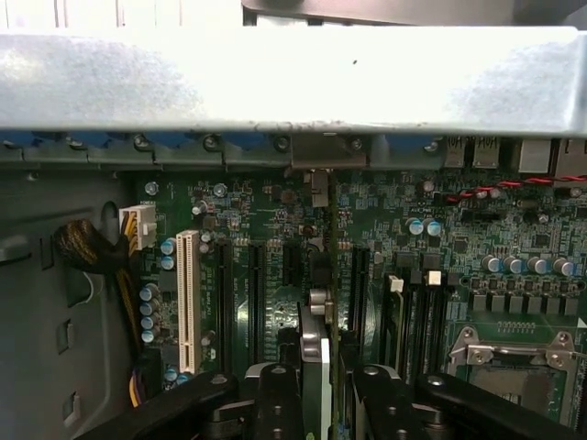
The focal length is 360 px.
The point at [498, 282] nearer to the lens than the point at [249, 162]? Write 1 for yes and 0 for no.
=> 0
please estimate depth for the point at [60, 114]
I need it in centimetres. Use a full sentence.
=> Along the camera's viewing axis, the point at [60, 114] is 6.2 centimetres out.
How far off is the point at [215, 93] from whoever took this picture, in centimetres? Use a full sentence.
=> The point at [215, 93] appears at a camera distance of 6.0 centimetres.
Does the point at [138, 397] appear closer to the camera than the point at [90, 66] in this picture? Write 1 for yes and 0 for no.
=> 0
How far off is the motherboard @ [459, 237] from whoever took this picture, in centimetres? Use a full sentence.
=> The camera's distance to the motherboard @ [459, 237] comes out to 20.9 centimetres.
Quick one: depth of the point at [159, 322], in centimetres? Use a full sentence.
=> Seen from the camera, the point at [159, 322] lies at a depth of 22.5 centimetres.
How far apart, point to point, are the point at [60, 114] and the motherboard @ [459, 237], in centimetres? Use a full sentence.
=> Between the point at [60, 114] and the motherboard @ [459, 237], the distance is 20.3 centimetres.
